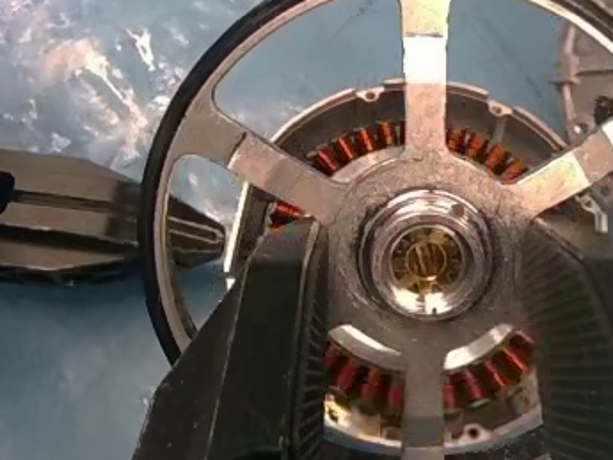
Which is closest to the camera between the spot at pixel (176, 119) and the spot at pixel (79, 125)? Reply in plain English. Looking at the spot at pixel (176, 119) and the spot at pixel (79, 125), the camera sits closer to the spot at pixel (176, 119).
I'm trying to tell which is farther from the camera, the spot at pixel (352, 98) or the spot at pixel (11, 105). Reply in plain English. From the camera's viewpoint, the farther of the spot at pixel (352, 98) and the spot at pixel (11, 105) is the spot at pixel (11, 105).
Hey, which is nearer the camera, the spot at pixel (105, 137) or the spot at pixel (263, 425)? Reply in plain English. In the comparison between the spot at pixel (105, 137) and the spot at pixel (263, 425), the closer to the camera is the spot at pixel (263, 425).
How far is it from the spot at pixel (11, 105) over to the spot at pixel (79, 125), in inches? Reply in plain English. The actual distance between the spot at pixel (11, 105) and the spot at pixel (79, 125) is close to 1.0 inches.
Tell me if the spot at pixel (164, 412) is nearer to the camera than 4 inches. Return a boolean. true
